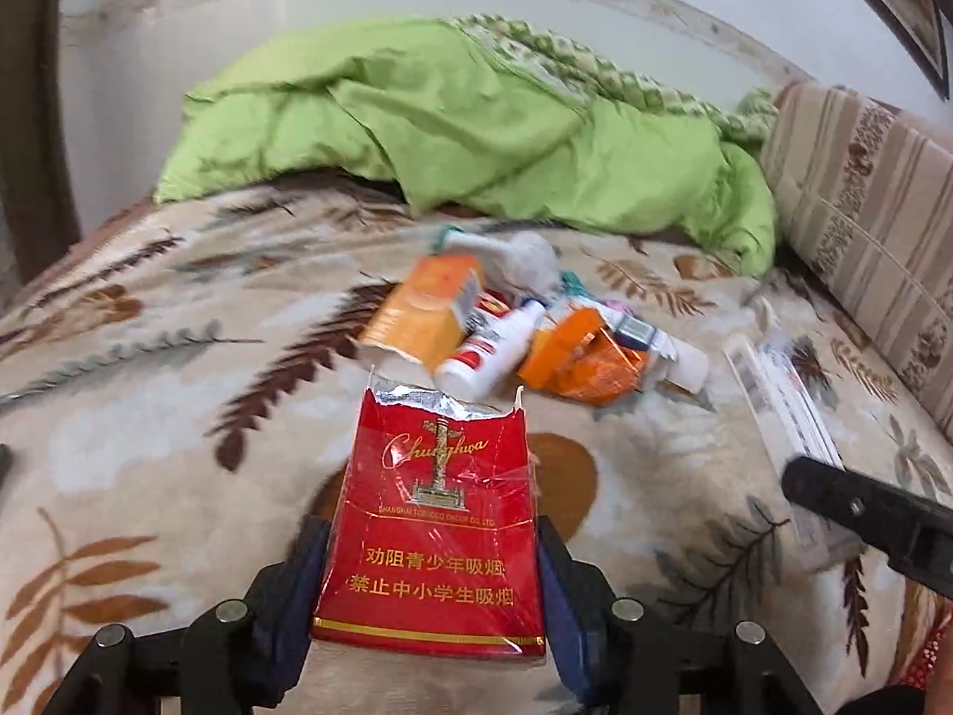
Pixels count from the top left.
Query: If the white bottle at <487, 355> were put where the torn red cigarette pack is and the torn red cigarette pack where the white bottle at <487, 355> is, would the torn red cigarette pack be moving away from the camera?
Result: yes
Query: If y increases upward from the bottom of the image, is the y of the white bottle at <487, 355> minus the y of the torn red cigarette pack positive or negative?
Result: positive
Query: If the white box at <775, 393> were slid sideways to the farther side edge of the photo, which edge would it reach, right or left?
Result: left
